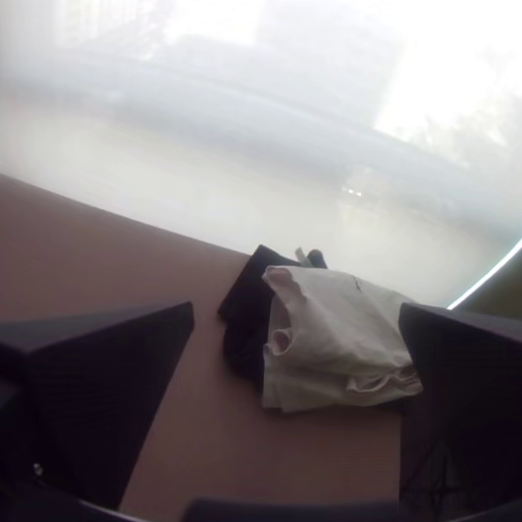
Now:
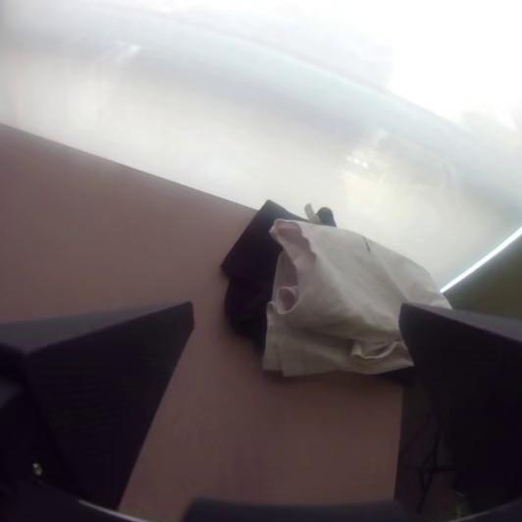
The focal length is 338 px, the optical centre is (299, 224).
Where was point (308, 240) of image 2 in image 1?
[299, 285]
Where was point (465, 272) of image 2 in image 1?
[459, 298]
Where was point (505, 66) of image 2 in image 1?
[482, 98]
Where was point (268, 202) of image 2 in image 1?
[260, 247]
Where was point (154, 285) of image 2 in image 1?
hidden
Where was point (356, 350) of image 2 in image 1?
[351, 385]
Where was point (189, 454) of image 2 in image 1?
[197, 489]
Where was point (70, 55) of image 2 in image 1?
[63, 106]
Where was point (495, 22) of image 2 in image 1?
[468, 56]
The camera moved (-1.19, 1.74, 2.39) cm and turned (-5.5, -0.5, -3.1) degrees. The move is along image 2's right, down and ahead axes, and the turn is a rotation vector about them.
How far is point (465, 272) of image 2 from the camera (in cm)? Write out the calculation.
In image 1: (459, 298)
Lens distortion: too large to triangulate
Depth ≈ 89.4 cm
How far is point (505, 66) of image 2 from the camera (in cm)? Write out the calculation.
In image 1: (482, 98)
Lens distortion: too large to triangulate
Depth ≈ 42.0 cm
